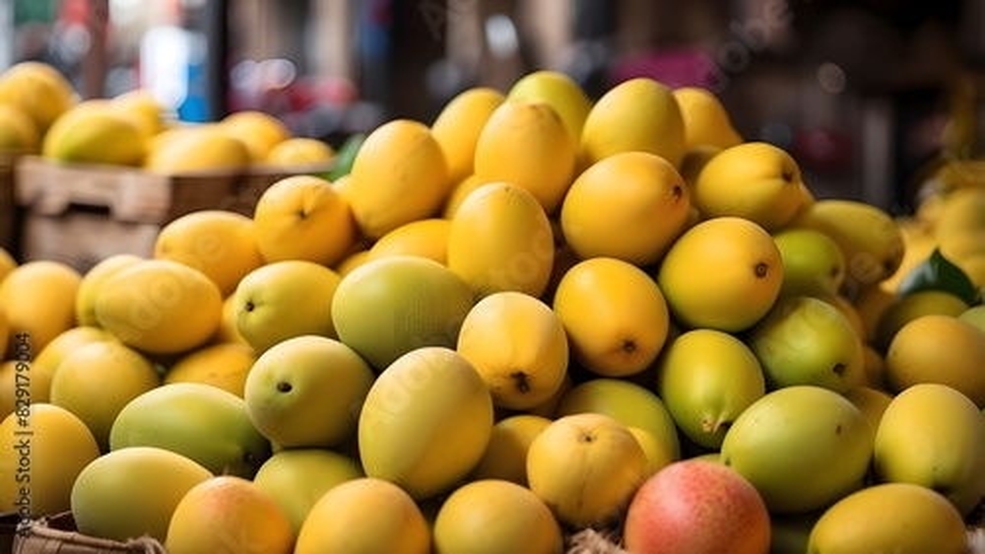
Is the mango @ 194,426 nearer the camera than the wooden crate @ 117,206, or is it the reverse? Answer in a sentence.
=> Weighing the mango @ 194,426 against the wooden crate @ 117,206 for camera distance, the nearer is the mango.
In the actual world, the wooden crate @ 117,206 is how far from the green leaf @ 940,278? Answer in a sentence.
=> Taking depth into account, the wooden crate @ 117,206 and the green leaf @ 940,278 are 0.72 metres apart.
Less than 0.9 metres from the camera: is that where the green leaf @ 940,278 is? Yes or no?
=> No
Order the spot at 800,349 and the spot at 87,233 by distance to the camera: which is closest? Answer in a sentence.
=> When the spot at 800,349 and the spot at 87,233 are compared by distance to the camera, the closer is the spot at 800,349.
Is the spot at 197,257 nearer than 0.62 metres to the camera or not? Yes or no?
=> No
